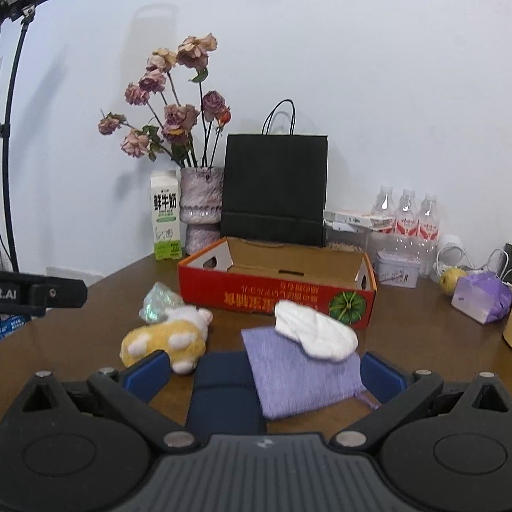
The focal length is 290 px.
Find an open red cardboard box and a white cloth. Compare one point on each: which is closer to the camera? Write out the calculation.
Open red cardboard box: pixel (277, 292), depth ≈ 45.8 cm
White cloth: pixel (317, 329), depth ≈ 33.3 cm
Compare the depths: 33.3 < 45.8
Answer: white cloth
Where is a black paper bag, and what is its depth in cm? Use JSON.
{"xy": [273, 189], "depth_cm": 67.0}
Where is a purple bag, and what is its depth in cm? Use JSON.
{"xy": [482, 295], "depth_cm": 47.0}
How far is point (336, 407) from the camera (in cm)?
29.3
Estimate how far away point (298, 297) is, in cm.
45.3
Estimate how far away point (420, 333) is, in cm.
44.2
